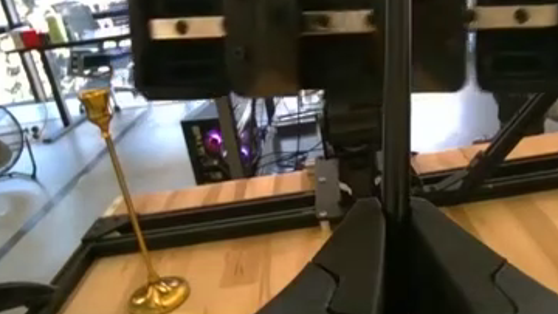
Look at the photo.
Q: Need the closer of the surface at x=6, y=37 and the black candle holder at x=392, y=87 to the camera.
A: The black candle holder at x=392, y=87.
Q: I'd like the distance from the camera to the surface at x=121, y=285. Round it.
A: Roughly 0.66 metres.
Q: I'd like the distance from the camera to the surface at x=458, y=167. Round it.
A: Roughly 0.73 metres.
